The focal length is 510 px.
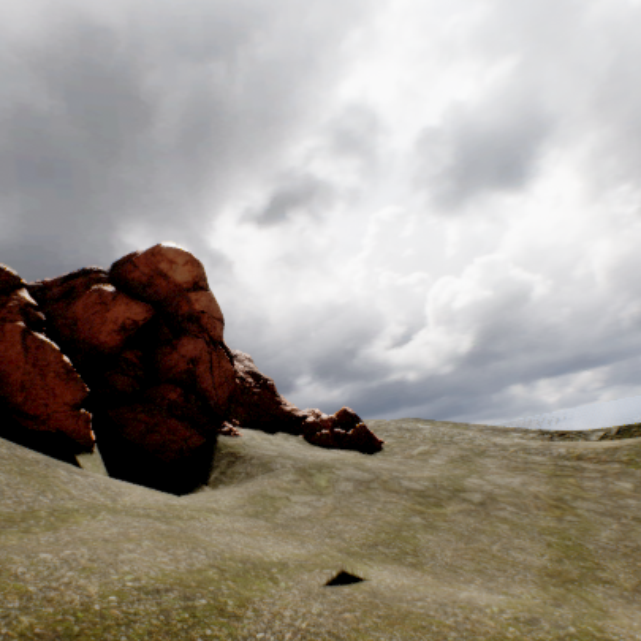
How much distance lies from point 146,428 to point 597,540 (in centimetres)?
1278

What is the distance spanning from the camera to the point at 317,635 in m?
4.65

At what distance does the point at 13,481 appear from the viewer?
24.8 ft

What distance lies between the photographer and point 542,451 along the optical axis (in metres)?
37.8

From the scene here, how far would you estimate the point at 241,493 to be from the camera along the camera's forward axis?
12321mm

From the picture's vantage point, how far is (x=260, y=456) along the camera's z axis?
15.7 m

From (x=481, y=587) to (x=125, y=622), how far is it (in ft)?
22.3

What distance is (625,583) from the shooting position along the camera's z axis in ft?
35.1

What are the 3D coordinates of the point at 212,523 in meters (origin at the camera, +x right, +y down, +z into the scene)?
(-2.02, 3.80, 8.83)

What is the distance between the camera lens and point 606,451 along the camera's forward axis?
36.2 meters

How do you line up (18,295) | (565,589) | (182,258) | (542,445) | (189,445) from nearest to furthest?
(565,589) → (18,295) → (189,445) → (182,258) → (542,445)

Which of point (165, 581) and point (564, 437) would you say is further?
point (564, 437)

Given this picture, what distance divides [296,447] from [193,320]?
6618 millimetres

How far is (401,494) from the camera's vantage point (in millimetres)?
14228

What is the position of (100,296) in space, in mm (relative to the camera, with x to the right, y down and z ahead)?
(-8490, -811, 18691)

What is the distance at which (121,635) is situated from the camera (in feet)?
13.0

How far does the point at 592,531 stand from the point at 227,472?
10.0 metres

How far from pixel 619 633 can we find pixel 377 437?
47.7 feet

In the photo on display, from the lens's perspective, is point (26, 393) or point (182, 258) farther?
point (182, 258)

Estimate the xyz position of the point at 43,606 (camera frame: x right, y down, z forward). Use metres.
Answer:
(-2.53, 2.63, 4.07)

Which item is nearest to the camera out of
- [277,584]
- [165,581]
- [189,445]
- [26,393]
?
[165,581]

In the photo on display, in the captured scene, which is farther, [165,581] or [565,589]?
[565,589]

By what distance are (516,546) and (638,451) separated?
93.8 ft
